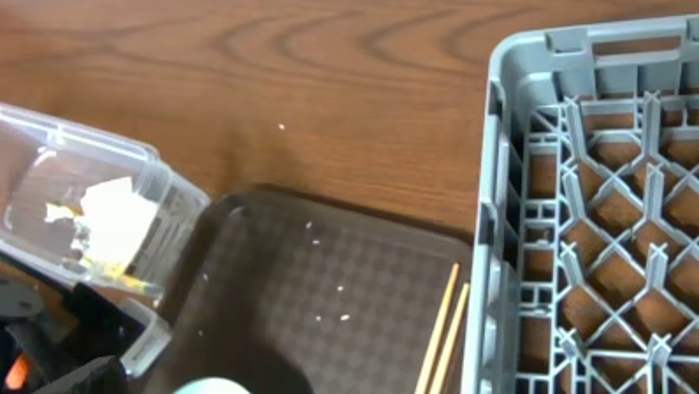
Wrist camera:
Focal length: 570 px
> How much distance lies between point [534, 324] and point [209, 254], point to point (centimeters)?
32.0 cm
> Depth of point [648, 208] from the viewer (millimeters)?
386 mm
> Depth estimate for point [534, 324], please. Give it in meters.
0.411 m
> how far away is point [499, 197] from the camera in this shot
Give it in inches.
15.3 in
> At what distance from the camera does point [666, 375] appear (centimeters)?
35.0 cm
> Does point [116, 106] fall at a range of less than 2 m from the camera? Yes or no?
yes
